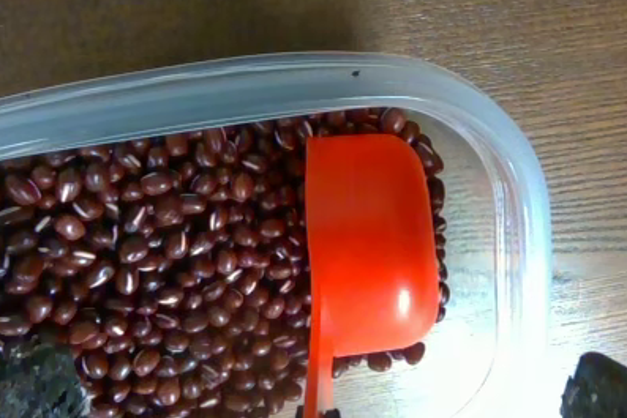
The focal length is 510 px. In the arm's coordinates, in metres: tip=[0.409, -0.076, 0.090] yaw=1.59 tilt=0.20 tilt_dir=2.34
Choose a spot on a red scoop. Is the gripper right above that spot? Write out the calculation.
Red scoop: at (367, 245)
Spot straight below the gripper: (303, 259)
Gap right in the picture ≈ 0.014 m
Gap up in the picture ≈ 0.012 m
Picture right, in the arm's axes = (cos(yaw), sin(yaw)) = (cos(1.59), sin(1.59)) = (-0.019, 1.000)
Picture up, in the arm's axes = (-sin(yaw), cos(yaw)) = (-1.000, -0.019)
Move = gap right × picture right + gap up × picture up = 0.014 × (-0.019, 1.000) + 0.012 × (-1.000, -0.019) = (-0.012, 0.014) m
New position = tip + move = (0.409, -0.076) + (-0.012, 0.014) = (0.397, -0.062) m
Length of the move = √((-0.012)² + 0.014²) = 0.018 m
Lined up (within 0.02 m)? 0.018 < 0.02, so yes
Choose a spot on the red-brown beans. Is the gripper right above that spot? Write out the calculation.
Red-brown beans: at (112, 267)
Spot straight below the gripper: (303, 259)
Gap right in the picture ≈ -0.048 m
Gap up in the picture ≈ 0.004 m
Picture right, in the arm's axes = (cos(yaw), sin(yaw)) = (cos(1.59), sin(1.59)) = (-0.019, 1.000)
Picture up, in the arm's axes = (-sin(yaw), cos(yaw)) = (-1.000, -0.019)
Move = gap right × picture right + gap up × picture up = -0.048 × (-0.019, 1.000) + 0.004 × (-1.000, -0.019) = (-0.003, -0.048) m
New position = tip + move = (0.409, -0.076) + (-0.003, -0.048) = (0.406, -0.124) m
Length of the move = √((-0.003)² + (-0.048)²) = 0.048 m
Lined up (within 0.02 m)? 0.048 ≥ 0.02, so no
